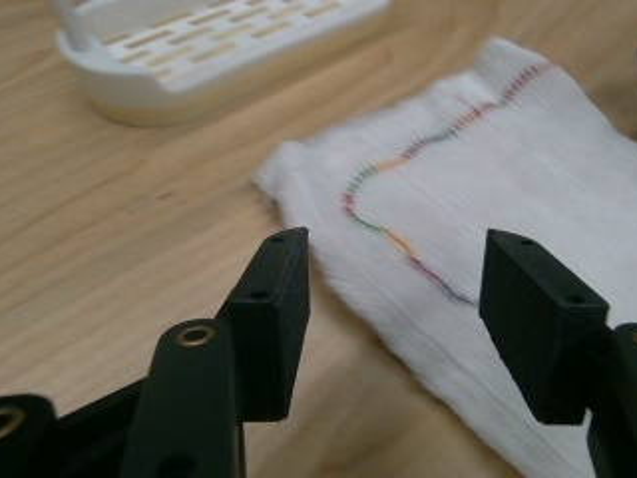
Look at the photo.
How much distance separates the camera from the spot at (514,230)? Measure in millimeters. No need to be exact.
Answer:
144
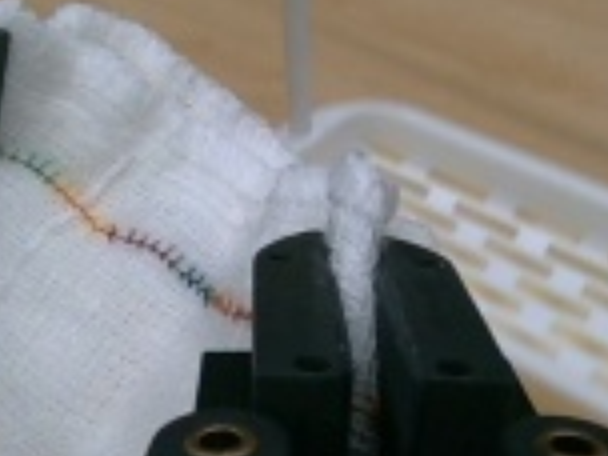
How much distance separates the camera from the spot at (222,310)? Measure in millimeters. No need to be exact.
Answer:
118
